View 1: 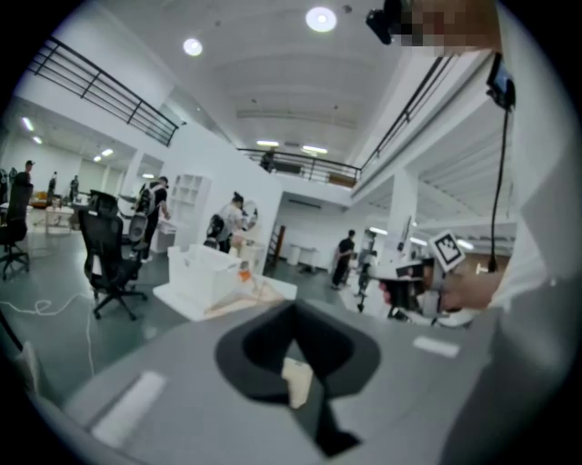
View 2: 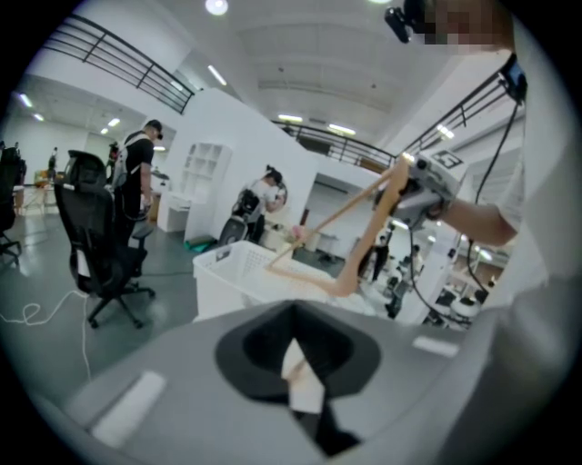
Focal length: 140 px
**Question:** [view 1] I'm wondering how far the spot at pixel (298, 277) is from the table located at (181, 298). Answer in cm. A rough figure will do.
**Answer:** approximately 331cm

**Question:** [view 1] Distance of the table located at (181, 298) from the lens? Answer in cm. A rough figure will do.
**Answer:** approximately 53cm

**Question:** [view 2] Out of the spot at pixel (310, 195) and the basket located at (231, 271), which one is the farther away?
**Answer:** the spot at pixel (310, 195)

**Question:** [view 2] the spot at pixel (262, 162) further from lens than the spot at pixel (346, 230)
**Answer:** no

